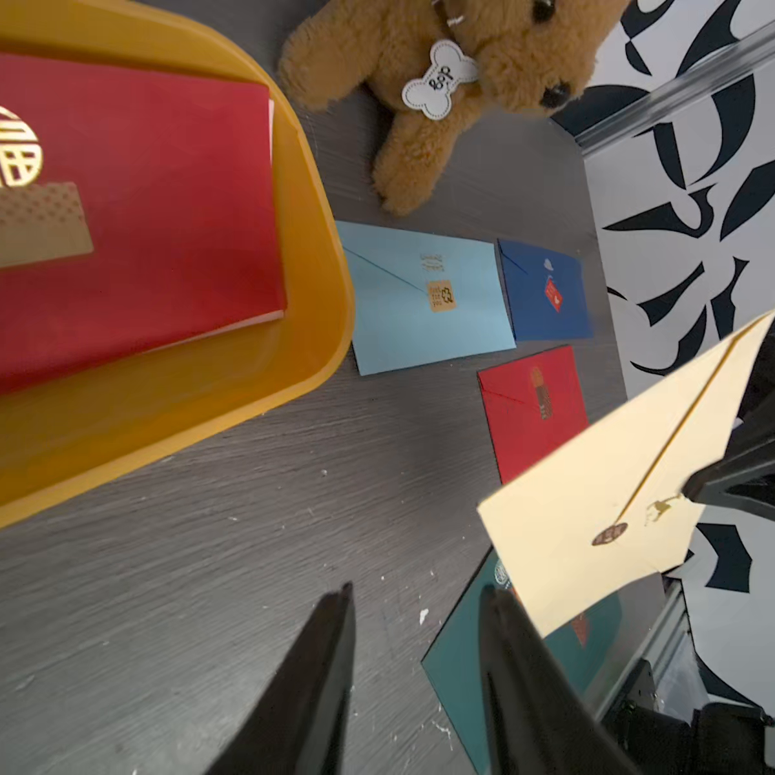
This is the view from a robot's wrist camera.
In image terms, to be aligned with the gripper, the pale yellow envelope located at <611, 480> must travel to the left.
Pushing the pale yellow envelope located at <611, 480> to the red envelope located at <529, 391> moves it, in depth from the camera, farther
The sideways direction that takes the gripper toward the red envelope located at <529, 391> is right.
